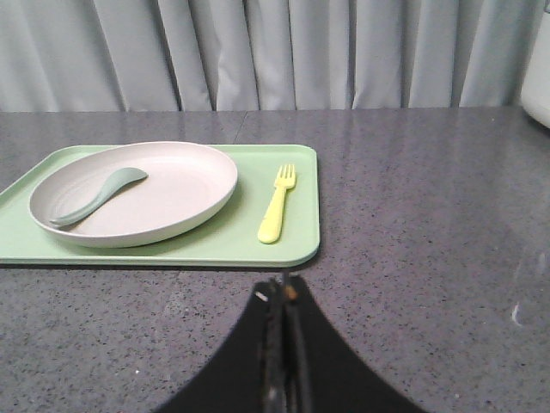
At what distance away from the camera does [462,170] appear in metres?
0.541

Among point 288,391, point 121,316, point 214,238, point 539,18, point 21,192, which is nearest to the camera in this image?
point 288,391

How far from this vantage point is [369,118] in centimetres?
72.7

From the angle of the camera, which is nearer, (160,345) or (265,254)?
(160,345)

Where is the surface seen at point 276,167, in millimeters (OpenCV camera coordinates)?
(5, -39, 566)

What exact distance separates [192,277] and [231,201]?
13.2 centimetres

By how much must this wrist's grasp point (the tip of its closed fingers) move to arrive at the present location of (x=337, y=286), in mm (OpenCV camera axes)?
(53, 45, 246)

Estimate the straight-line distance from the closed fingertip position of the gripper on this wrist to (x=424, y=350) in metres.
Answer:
0.225

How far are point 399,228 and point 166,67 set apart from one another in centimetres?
54.3

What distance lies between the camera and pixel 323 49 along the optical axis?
741 mm

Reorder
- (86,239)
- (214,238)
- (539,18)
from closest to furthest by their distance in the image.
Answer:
1. (86,239)
2. (214,238)
3. (539,18)

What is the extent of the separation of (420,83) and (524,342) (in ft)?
1.755

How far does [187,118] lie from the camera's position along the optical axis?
30.22 inches

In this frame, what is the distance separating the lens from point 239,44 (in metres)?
0.741

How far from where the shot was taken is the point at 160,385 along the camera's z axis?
0.285 m

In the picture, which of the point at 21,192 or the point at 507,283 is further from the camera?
the point at 21,192

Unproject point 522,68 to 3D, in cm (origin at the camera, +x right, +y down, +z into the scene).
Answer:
(41.9, -21.5, 71.7)

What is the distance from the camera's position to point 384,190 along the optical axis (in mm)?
504

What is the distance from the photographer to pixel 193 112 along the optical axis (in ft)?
2.611

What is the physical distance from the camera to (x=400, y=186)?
0.511 meters

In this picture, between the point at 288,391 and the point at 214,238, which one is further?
the point at 214,238

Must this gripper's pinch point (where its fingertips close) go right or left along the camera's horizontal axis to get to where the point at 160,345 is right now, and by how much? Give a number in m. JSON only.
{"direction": "left", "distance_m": 0.086}

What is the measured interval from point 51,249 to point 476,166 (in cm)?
50.7

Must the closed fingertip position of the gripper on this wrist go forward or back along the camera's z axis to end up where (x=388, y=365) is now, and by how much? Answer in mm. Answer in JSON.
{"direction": "forward", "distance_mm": 175}

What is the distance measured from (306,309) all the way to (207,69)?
2.444 ft

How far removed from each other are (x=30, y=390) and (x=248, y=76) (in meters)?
0.611

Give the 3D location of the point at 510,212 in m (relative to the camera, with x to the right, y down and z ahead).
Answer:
(0.251, 0.017, 0.450)
